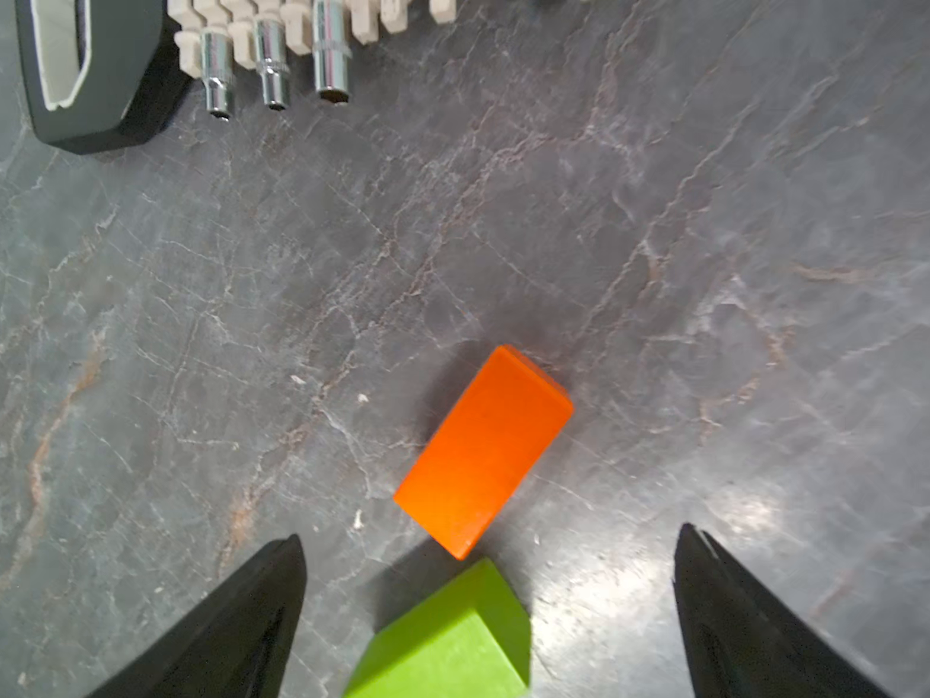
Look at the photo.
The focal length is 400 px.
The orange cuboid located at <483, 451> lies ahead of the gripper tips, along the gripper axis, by 3.9 cm.
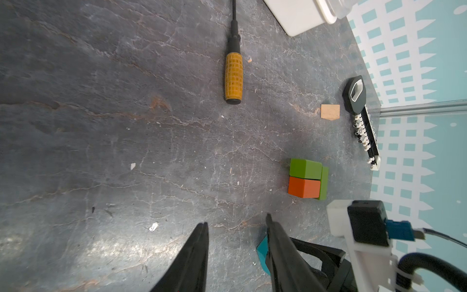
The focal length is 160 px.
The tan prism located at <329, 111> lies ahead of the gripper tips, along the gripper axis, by 29.2 cm.
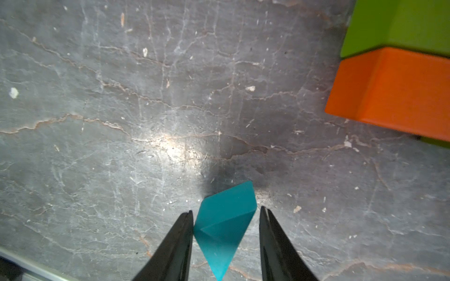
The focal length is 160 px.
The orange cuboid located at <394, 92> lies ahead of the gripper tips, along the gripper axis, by 0.9 cm.
